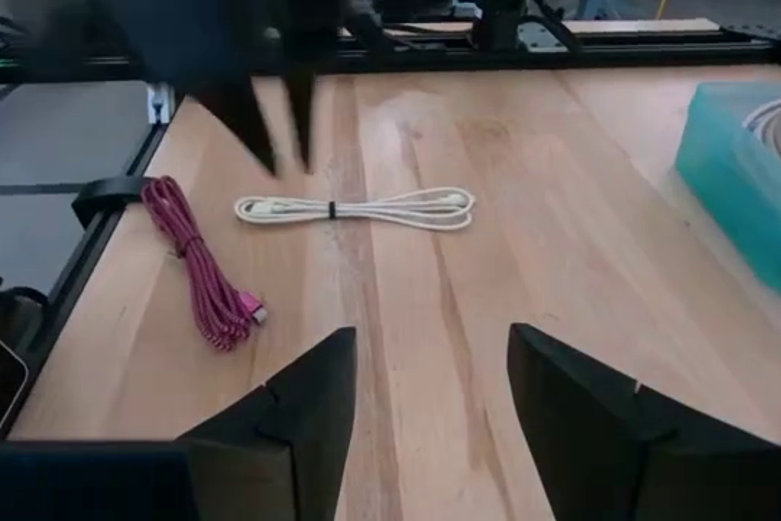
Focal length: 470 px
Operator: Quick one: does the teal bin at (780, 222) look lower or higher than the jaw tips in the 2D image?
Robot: Higher
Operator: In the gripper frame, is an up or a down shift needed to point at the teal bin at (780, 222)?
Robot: Down
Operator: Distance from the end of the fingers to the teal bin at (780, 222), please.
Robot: Around 30.3 cm
